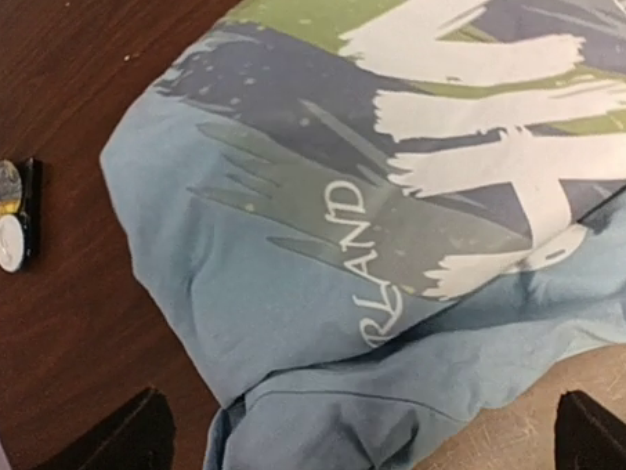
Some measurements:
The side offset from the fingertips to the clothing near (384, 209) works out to 0.8 cm right.
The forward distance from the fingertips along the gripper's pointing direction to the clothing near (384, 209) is 10.2 cm.
